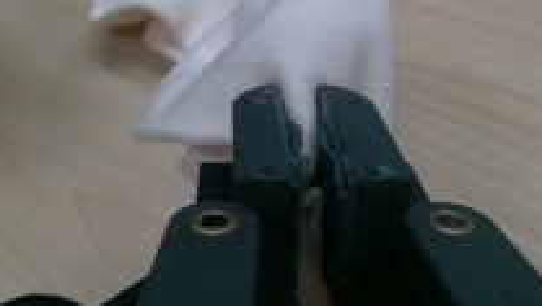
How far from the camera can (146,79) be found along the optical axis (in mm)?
250

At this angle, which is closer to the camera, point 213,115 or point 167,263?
point 167,263

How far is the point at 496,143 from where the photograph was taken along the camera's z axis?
0.205 metres

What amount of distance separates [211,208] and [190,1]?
18.6cm

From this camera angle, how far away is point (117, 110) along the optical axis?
0.240 metres

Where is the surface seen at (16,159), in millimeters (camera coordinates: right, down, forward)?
(-105, 3, 230)

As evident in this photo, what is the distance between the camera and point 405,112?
0.719 ft

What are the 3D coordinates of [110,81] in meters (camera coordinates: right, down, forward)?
(-0.073, -0.032, 0.252)

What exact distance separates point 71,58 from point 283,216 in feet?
0.712

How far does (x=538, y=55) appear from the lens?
22.9cm

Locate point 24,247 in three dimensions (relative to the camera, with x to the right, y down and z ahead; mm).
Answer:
(-89, 34, 203)

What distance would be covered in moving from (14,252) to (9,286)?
0.51 inches

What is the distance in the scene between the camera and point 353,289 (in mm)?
82

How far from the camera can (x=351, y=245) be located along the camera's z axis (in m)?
0.080

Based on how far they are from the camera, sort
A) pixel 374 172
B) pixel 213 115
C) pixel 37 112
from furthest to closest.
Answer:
pixel 37 112, pixel 213 115, pixel 374 172

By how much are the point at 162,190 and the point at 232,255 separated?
0.149m

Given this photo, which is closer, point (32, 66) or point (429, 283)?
point (429, 283)

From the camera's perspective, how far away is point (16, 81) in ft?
0.853

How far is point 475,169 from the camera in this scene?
0.655 feet

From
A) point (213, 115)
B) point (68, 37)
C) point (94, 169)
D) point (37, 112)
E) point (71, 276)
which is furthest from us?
point (68, 37)

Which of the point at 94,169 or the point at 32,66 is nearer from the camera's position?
the point at 94,169
